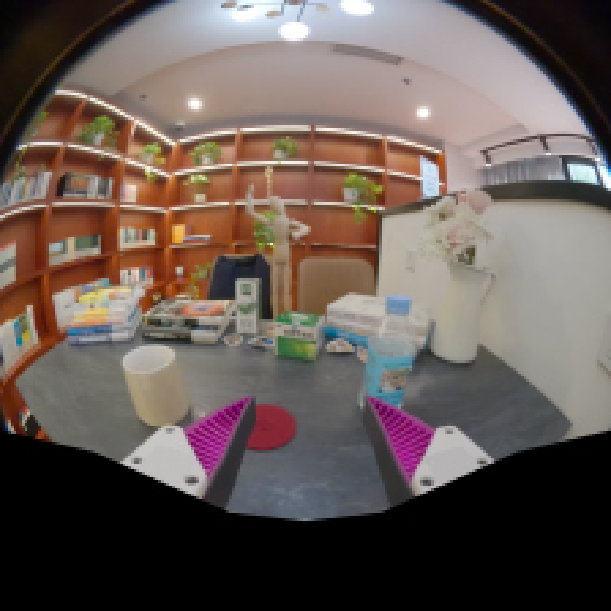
- the dozen boxes located at 192,320 depth estimate (cm): 53
- the grey table located at 328,451 z distance from camera (cm): 25
- spatial distance the point at 350,178 to the grey table located at 328,451 (cm): 231
- farther from viewpoint the point at 274,380 vs the point at 195,205: point at 195,205
- front-most of the point at 350,178, the point at 377,350: point at 377,350
- the point at 145,203 depth (from camera) (cm): 194
